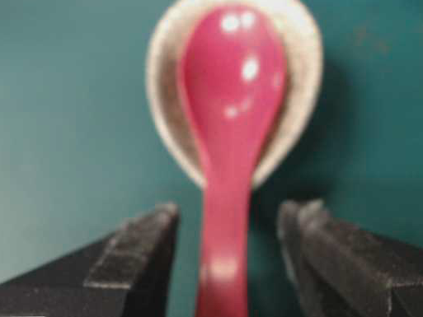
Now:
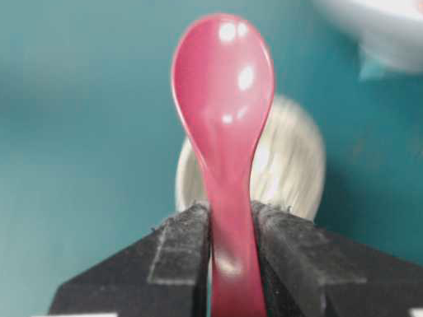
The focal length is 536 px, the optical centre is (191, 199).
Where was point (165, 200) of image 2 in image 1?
[138, 100]
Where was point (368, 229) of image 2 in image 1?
[372, 126]
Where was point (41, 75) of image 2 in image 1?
out of view
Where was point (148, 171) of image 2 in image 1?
[117, 67]
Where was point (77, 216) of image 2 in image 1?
[37, 122]
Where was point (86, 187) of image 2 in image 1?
[46, 88]
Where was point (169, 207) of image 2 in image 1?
[143, 108]
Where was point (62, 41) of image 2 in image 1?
out of view
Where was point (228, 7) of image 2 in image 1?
out of view
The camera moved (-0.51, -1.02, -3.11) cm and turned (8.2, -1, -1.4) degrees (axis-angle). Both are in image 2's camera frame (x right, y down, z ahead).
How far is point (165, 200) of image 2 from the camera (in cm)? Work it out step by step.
In image 1: (138, 100)
Lens distortion: small
With the camera's turn undone = (138, 100) rotated by (-8.2, 1, 1.4) degrees = (150, 177)
Parallax in y = 177 − 200 = -23 px
Pixels from centre = 177 − 199 = -22 px
Depth = (focal length × move down − pixels from centre × move ahead) / parallax = (536 × (-1.02) − (-22) × (-3.11)) / (-23) = (-546.72 − 68.42) / (-23) = -615.14 / (-23) = 26.7 cm
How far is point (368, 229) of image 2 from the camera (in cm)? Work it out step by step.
In image 1: (372, 126)
Lens distortion: small
With the camera's turn undone = (372, 126) rotated by (-8.2, 1, 1.4) degrees = (382, 207)
Parallax in y = 207 − 229 = -22 px
Pixels from centre = 207 − 199 = 8 px
Depth = (focal length × move down − pixels from centre × move ahead) / parallax = (536 × (-1.02) − 8 × (-3.11)) / (-22) = (-546.72 − (-24.88)) / (-22) = -521.84 / (-22) = 23.7 cm
